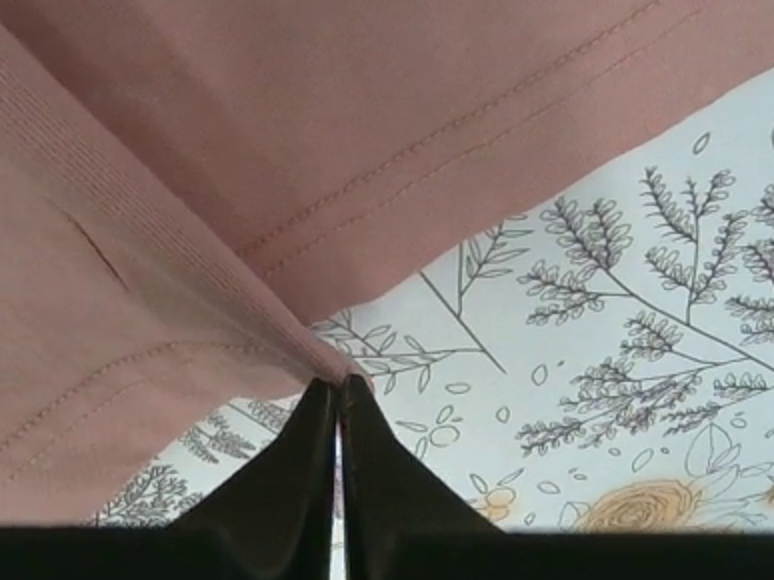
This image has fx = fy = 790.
At what distance from the camera does the pink fabric at 101,89 appear (cm)? Answer in a sentence.
Answer: The depth at the pink fabric at 101,89 is 13 cm.
gripper to the pink fabric at 101,89: go left or go right? Answer in a sentence.
Answer: The lateral correction needed for the pink fabric at 101,89 is to the left.
